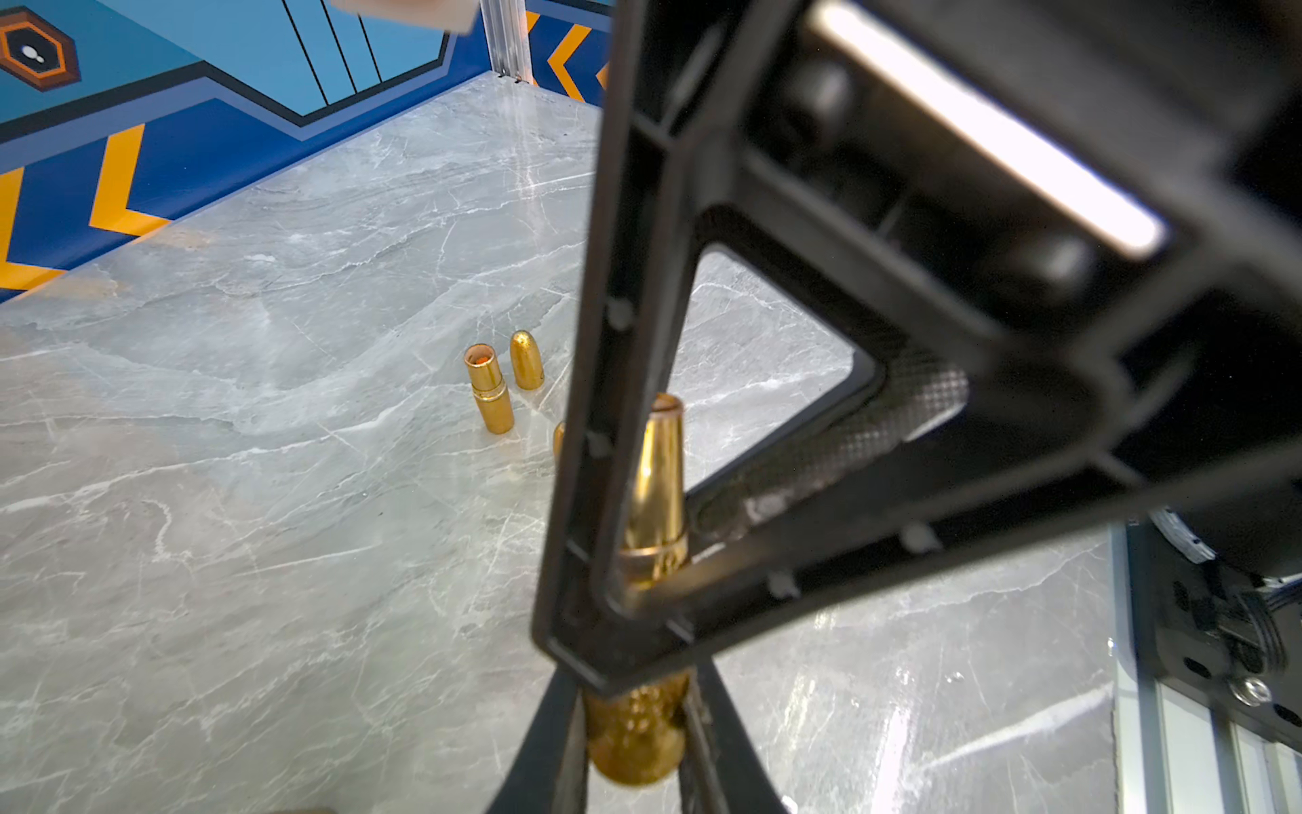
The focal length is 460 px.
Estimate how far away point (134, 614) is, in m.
0.219
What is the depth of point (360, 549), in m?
0.241
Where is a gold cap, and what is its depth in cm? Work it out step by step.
Position in the image: (526, 360)
Edges: (520, 330), (531, 389)
Apparent span = √((531 − 520)² + (389 − 330)²) = 60 px
Physical span ≈ 3.9 cm
Depth = focal length × physical span ÷ apparent span = 460 × 3.9 ÷ 60 = 29.9 cm
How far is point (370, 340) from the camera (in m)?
0.325
